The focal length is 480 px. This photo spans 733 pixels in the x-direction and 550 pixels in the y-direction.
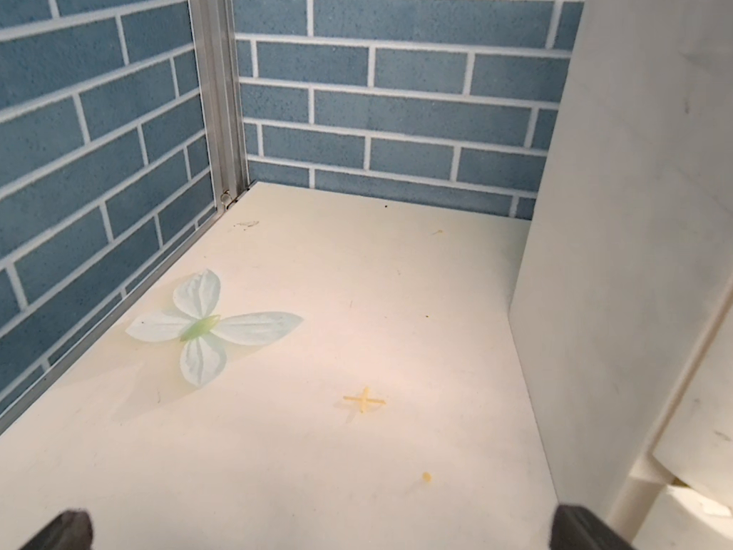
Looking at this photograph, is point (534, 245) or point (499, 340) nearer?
point (534, 245)

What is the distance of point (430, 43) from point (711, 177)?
0.335 metres

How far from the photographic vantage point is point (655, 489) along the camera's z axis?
17.4 cm

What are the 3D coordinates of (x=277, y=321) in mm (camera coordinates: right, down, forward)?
(-66, 31, 343)

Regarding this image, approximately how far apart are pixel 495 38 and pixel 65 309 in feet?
1.352

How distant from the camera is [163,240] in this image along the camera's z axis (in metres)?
0.459

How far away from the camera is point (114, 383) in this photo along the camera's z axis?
29.3cm

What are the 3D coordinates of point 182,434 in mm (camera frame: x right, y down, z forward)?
(-105, 84, 266)

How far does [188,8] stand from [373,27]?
176mm

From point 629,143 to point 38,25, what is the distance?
0.343 m

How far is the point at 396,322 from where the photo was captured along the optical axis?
347 mm

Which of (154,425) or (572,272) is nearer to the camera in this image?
(572,272)

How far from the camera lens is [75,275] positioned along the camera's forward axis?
0.357m

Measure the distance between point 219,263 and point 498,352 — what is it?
23.1 cm

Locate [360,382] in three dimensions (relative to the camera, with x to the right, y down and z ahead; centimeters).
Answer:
(-0.6, 6.2, 30.1)

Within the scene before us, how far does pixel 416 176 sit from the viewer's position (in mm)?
497

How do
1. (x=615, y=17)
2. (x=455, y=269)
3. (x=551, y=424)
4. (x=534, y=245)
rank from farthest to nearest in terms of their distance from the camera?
(x=455, y=269) → (x=534, y=245) → (x=551, y=424) → (x=615, y=17)

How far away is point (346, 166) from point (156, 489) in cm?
35.3

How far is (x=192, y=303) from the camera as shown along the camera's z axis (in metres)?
0.357

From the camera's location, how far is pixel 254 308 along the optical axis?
35.4cm

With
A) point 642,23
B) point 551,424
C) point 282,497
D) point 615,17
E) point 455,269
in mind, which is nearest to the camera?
point 642,23

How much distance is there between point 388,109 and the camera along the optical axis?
0.469 meters

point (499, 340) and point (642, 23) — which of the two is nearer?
point (642, 23)
